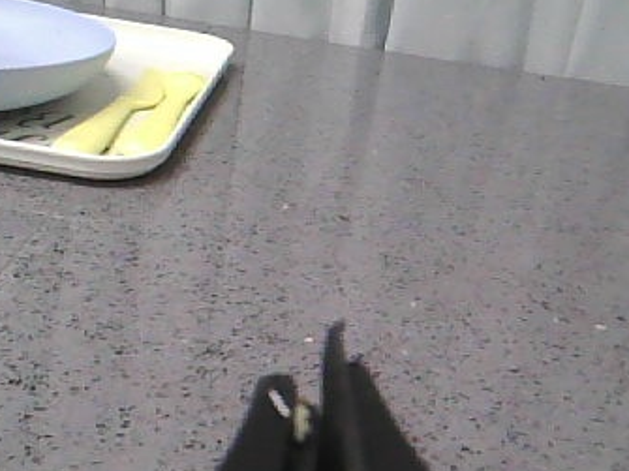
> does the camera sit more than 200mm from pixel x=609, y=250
yes
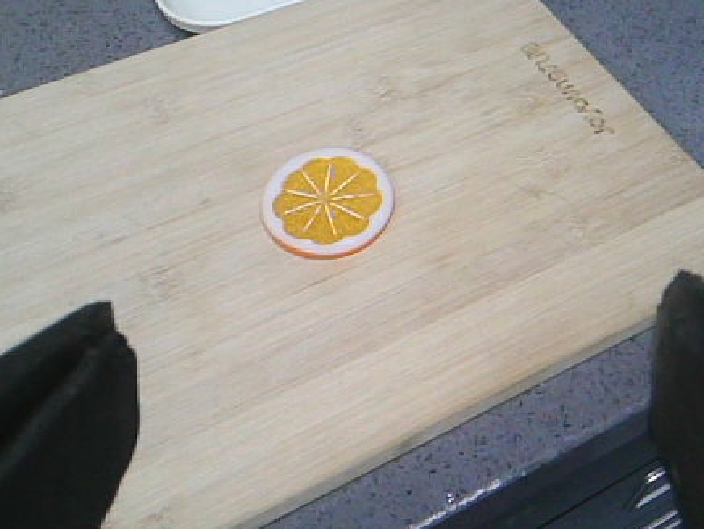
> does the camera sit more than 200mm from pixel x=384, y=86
yes
